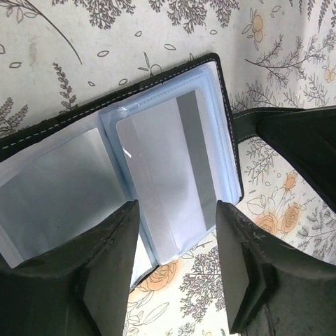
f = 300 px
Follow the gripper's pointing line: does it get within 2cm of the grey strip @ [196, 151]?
yes
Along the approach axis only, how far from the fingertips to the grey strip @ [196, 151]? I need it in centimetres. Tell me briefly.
The approach depth from the fingertips to the grey strip @ [196, 151] is about 3.6cm.
